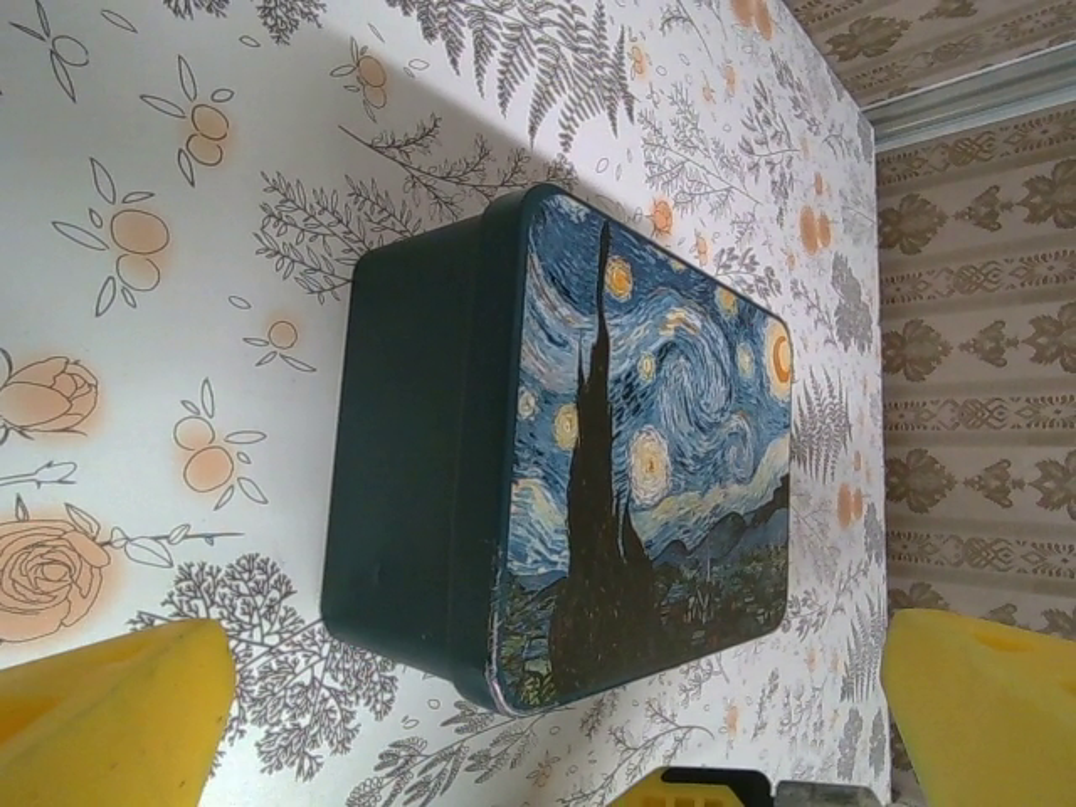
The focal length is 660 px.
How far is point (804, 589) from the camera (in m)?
0.490
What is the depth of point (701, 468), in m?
0.216
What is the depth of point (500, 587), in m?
0.145
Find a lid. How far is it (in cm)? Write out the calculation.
Location: (644, 555)
Opposite edges: (632, 678), (668, 252)
Apparent size = √((668 − 632)² + (678 − 252)²) = 428 px
Actual size ≈ 12.6 cm
Depth = focal length × actual size ÷ apparent size = 660 × 12.6 ÷ 428 = 19.4 cm
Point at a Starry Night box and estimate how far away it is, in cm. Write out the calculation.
Location: (559, 513)
Opposite edges: (543, 708), (591, 208)
Apparent size = √((591 − 543)² + (708 − 208)²) = 502 px
Actual size ≈ 12.6 cm
Depth = focal length × actual size ÷ apparent size = 660 × 12.6 ÷ 502 = 16.6 cm
